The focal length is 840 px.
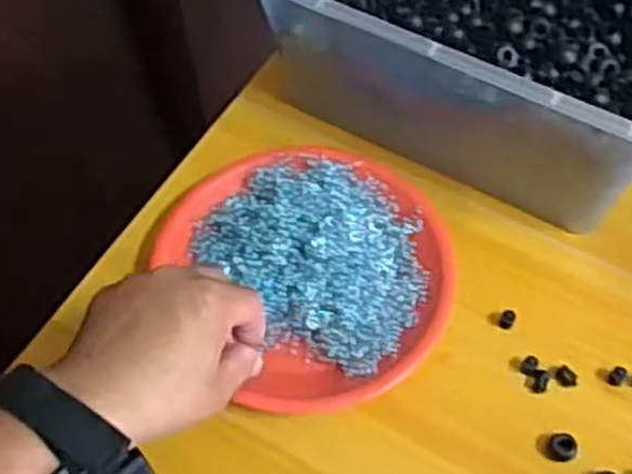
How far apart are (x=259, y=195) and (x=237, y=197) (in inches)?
0.66

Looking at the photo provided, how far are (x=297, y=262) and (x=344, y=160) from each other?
94mm

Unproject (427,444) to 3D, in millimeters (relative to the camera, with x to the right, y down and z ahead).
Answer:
(68, 127, 511)

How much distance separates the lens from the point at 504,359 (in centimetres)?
54.0

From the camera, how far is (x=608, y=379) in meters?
0.531

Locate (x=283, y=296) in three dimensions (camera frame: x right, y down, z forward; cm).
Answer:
(-2.1, 3.9, 54.9)

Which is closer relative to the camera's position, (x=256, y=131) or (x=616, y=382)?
(x=616, y=382)

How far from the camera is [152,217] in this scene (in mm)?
614

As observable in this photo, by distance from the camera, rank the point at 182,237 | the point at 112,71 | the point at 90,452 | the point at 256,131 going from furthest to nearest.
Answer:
1. the point at 112,71
2. the point at 256,131
3. the point at 182,237
4. the point at 90,452

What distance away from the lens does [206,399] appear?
0.437 m

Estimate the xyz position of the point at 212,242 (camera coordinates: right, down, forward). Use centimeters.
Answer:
(-6.9, 0.4, 56.9)

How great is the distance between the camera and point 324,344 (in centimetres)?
54.5

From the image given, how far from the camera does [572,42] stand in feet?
1.863

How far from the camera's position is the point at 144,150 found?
908 millimetres

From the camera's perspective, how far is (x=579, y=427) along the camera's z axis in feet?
1.695

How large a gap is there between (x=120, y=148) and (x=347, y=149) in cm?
35.7

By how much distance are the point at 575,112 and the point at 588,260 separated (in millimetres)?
142

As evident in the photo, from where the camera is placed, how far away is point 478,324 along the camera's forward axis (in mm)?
549

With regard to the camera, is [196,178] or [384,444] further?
[196,178]

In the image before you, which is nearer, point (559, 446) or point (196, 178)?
point (559, 446)

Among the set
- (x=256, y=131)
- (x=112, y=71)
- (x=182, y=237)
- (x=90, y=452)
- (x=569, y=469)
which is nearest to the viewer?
(x=90, y=452)

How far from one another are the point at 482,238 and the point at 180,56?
0.405m

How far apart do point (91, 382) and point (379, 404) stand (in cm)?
18.8
